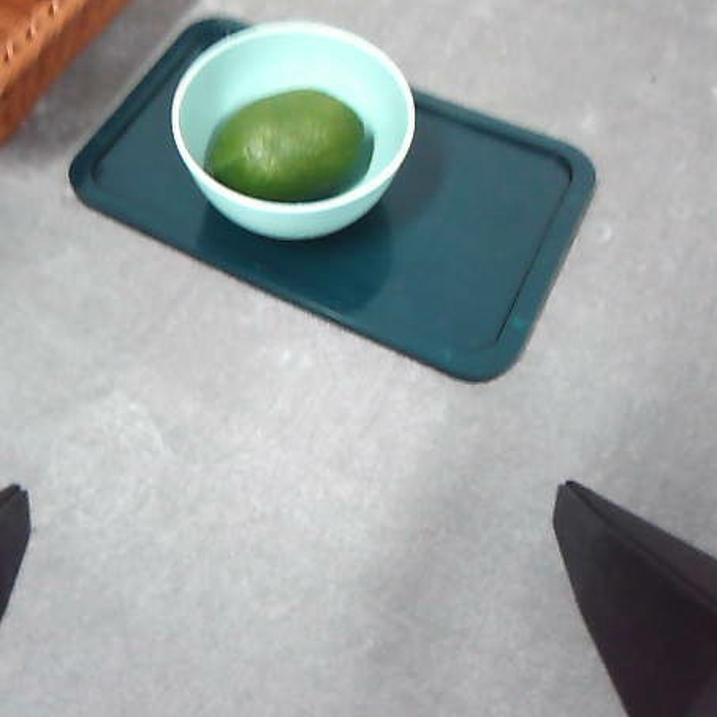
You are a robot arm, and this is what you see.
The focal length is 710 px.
Input: What left/right and up/down correction puts the dark green avocado near (287, 146) dead ahead of the jaws?
Output: 2 mm to the left; 32 mm up
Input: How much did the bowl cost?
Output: The photo doesn't show the bowl's price, so I can't tell.
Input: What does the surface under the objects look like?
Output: It is a mottled grey surface that looks a bit like concrete.
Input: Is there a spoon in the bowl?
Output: No, there's no spoon.
